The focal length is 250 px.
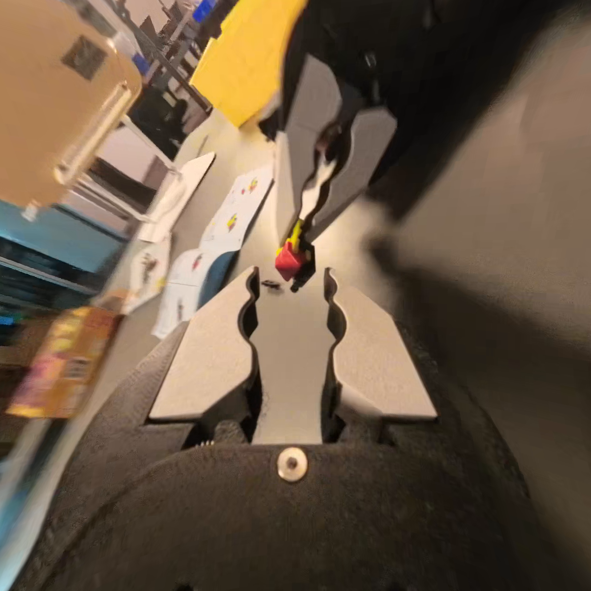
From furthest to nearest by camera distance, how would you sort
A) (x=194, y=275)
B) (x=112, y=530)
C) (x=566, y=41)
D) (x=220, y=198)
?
(x=220, y=198), (x=194, y=275), (x=566, y=41), (x=112, y=530)

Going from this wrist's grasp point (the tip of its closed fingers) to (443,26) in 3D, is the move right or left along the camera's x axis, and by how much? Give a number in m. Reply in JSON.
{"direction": "right", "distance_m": 0.087}

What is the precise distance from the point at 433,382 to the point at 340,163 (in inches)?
5.39

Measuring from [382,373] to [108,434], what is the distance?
72mm

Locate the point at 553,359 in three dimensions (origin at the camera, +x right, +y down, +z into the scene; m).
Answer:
(0.114, 0.028, 0.109)

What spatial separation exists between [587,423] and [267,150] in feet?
1.363

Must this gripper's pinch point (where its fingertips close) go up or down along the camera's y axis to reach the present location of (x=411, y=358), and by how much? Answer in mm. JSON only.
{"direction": "down", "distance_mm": 35}

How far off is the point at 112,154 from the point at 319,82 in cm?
488.2

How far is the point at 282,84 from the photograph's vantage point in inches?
5.17

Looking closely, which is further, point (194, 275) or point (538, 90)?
point (194, 275)

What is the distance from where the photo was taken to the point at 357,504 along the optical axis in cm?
4.5

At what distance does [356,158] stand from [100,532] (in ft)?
0.586

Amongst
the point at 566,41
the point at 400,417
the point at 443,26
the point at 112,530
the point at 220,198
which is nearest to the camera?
the point at 112,530

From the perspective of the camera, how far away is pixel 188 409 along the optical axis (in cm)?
6.4

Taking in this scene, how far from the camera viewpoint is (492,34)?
207 mm

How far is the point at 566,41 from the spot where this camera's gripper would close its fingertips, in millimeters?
238

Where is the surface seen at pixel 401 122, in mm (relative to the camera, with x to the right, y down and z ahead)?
(65, -107, 153)

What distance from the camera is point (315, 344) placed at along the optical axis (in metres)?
0.183

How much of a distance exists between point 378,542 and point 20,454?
63.6 cm

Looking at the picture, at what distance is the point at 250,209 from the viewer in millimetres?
320

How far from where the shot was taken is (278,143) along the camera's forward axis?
142 millimetres

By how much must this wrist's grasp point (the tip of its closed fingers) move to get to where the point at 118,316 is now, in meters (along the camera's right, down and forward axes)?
(-0.310, 0.053, 0.282)

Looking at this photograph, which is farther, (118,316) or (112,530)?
(118,316)

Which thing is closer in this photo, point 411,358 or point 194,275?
point 411,358

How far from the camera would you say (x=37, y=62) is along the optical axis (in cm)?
39.0

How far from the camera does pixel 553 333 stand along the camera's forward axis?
0.113 metres

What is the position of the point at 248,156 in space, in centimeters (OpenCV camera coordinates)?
(-7.7, -22.9, 40.8)
